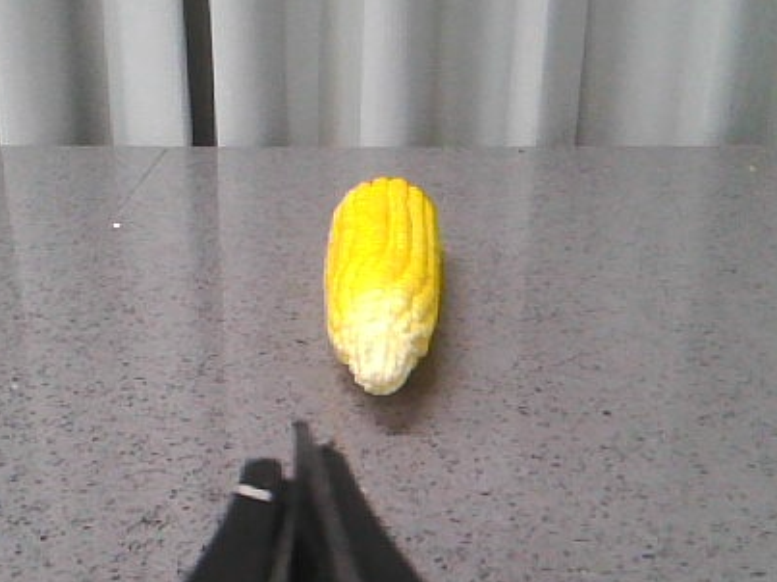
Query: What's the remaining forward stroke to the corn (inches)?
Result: 10.1
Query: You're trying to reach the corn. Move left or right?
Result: right
